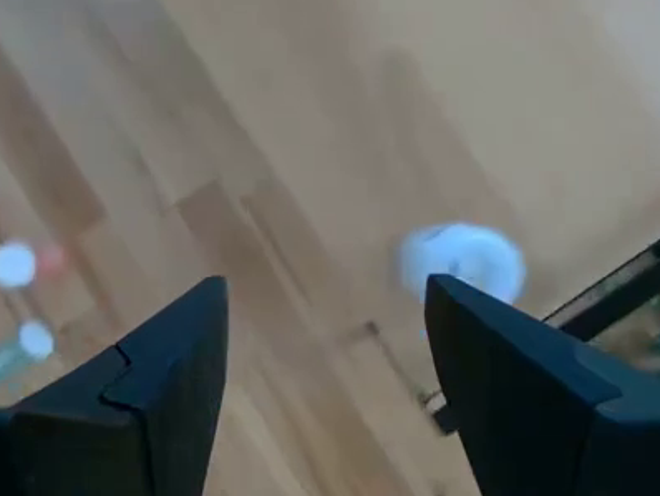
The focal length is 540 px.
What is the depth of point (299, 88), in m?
0.25
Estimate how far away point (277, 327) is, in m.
0.40
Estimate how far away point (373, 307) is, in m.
0.25
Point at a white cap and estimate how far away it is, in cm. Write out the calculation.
Location: (14, 261)
Endpoints: (12, 243), (12, 289)
Size in the image = 289 − 243 = 46 px
Real size ≈ 2.9 cm
Distance from the camera = focal length × real size / size in the image = 540 × 2.9 / 46 = 34.0 cm
